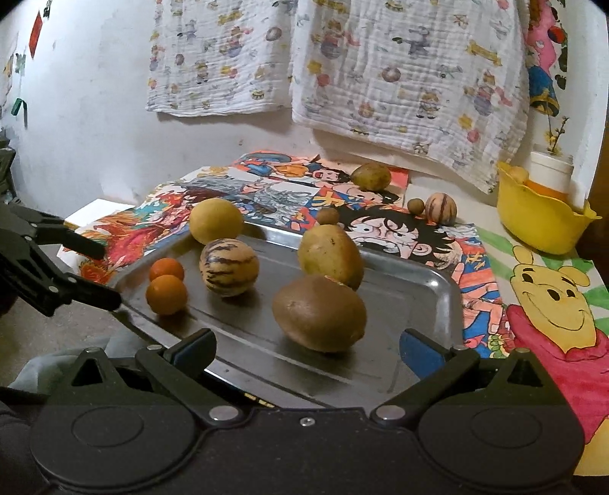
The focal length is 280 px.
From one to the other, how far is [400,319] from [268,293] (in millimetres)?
119

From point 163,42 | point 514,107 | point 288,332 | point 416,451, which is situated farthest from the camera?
point 163,42

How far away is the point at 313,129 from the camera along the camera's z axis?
55.9 centimetres

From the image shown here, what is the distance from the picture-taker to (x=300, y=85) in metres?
0.47

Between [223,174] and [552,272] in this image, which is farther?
[223,174]

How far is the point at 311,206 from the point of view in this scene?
416 mm

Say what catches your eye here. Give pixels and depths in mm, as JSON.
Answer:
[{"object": "tray", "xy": [437, 289], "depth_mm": 262}]

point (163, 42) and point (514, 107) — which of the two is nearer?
point (514, 107)

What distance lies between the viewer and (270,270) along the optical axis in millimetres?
285

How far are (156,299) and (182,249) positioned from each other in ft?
0.36

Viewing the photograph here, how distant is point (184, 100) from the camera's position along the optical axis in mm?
640

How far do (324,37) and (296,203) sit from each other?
0.34 meters

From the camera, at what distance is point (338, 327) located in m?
0.17

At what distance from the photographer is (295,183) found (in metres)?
0.50

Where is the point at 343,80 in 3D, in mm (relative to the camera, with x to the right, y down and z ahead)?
(68, -349, 463)

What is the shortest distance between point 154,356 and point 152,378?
0.01 m

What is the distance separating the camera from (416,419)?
0.05 m

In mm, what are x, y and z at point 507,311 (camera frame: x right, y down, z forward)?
(203, 50, 237)
